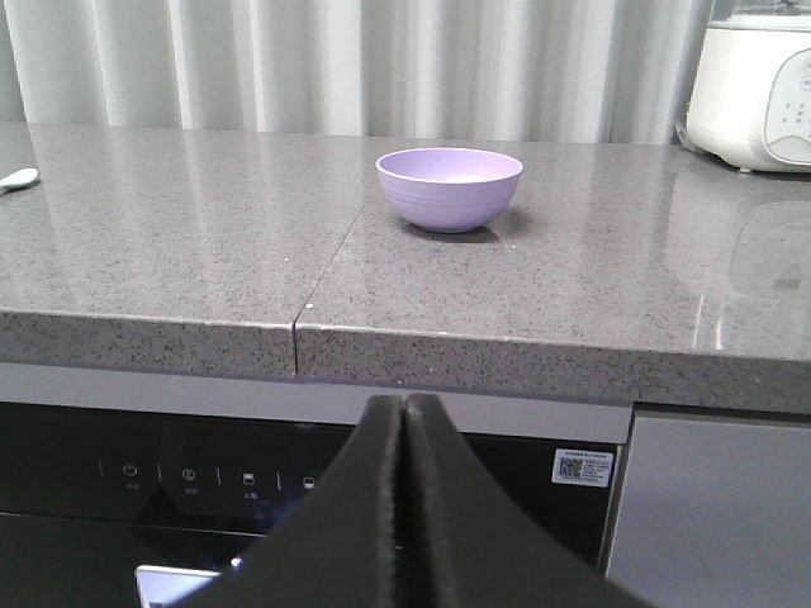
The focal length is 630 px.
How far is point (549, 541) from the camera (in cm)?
7.3
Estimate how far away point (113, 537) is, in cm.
52.7
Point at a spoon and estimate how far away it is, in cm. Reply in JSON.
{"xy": [23, 177], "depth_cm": 69.4}
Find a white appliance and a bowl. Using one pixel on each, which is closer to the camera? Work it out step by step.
White appliance: at (750, 104), depth ≈ 74.1 cm
Bowl: at (440, 189), depth ≈ 52.0 cm
Compare the depths: 52.0 < 74.1
Answer: bowl
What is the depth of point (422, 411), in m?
0.108
